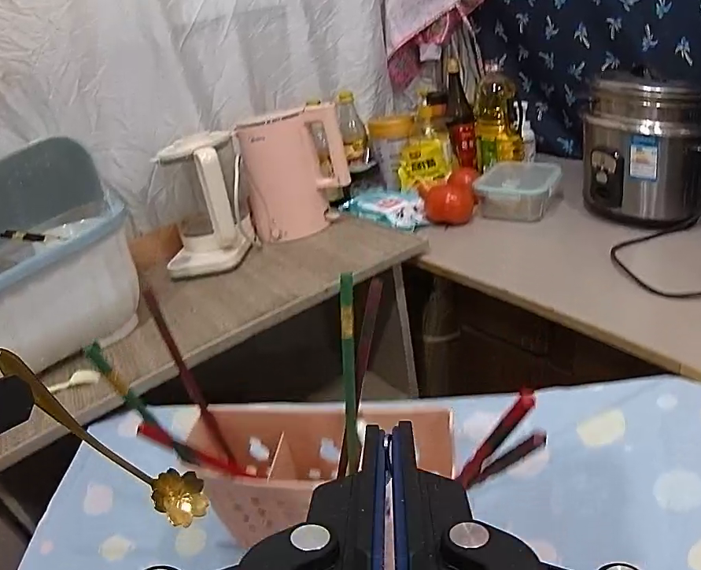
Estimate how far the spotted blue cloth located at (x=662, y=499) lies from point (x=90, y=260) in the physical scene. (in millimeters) Just about 713 millimeters.
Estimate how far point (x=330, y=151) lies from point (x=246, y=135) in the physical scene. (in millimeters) Just about 151 millimeters.
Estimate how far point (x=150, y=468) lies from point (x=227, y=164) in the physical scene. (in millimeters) Just about 517 millimeters.
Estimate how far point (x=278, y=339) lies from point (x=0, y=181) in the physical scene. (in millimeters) Just about 772 millimeters.
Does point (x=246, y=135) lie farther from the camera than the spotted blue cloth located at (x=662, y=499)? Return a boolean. True
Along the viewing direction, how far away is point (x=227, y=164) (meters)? Looks like 0.808 meters.
